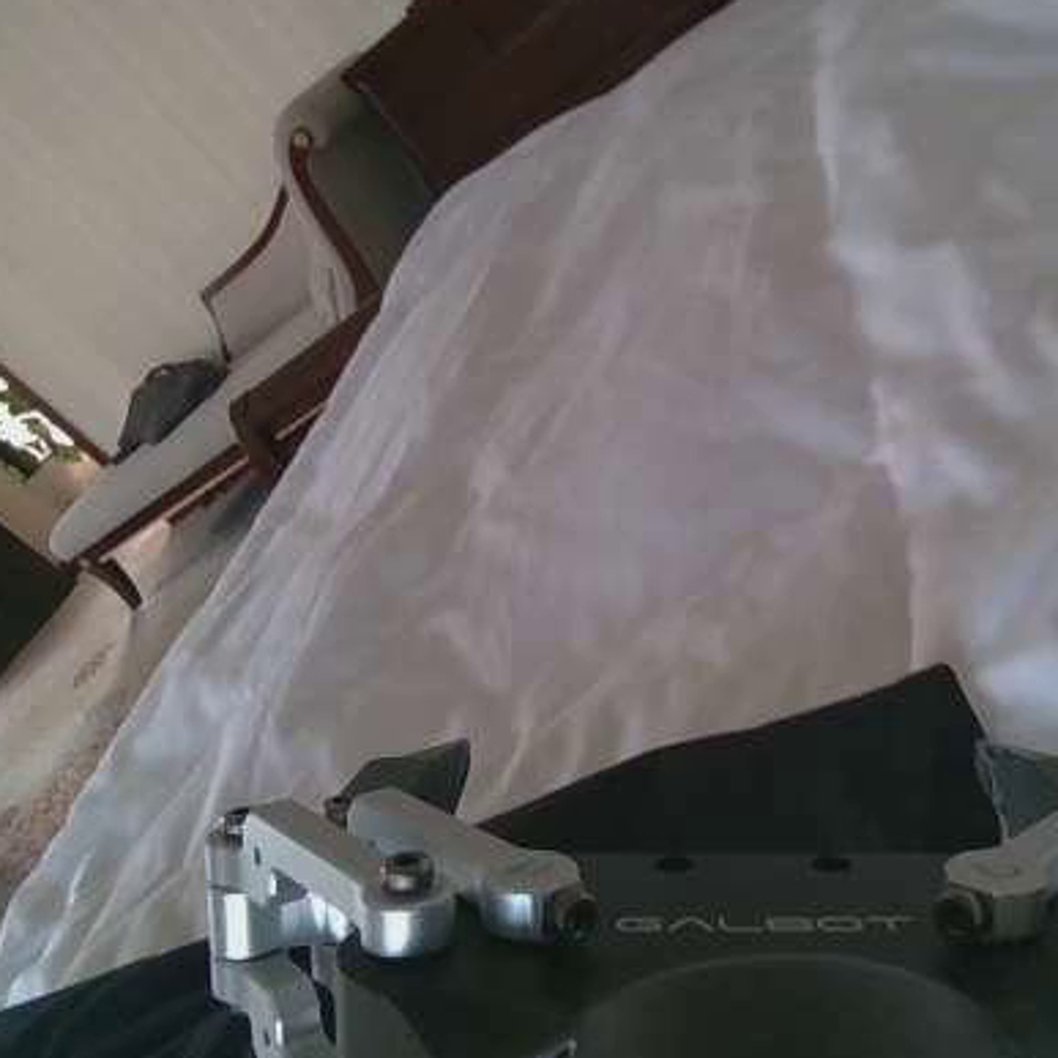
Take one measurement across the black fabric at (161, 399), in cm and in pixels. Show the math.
Physical size ≈ 41.5 cm
Edges: (121, 436), (206, 359)
Apparent size = √((206 - 121)² + (436 - 359)²) = 115 px
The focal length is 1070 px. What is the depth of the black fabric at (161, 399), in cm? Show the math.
Depth = focal length · physical size / apparent size = 1070 · 41.5 / 115 = 386.1 cm
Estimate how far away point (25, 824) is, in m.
2.877
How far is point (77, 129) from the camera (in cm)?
356.3
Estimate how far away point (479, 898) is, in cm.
13.0
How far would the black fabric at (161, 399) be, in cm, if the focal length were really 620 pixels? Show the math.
Depth = focal length · physical size / apparent size = 620 · 41.5 / 115 = 223.7 cm
